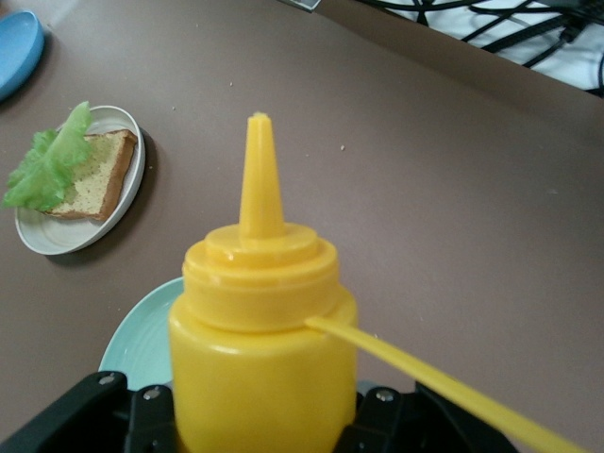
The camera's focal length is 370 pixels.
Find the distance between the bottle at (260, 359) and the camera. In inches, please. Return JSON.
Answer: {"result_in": 3.1}
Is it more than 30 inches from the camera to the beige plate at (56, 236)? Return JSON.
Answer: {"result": false}
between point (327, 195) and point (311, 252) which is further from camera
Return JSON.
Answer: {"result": "point (327, 195)"}
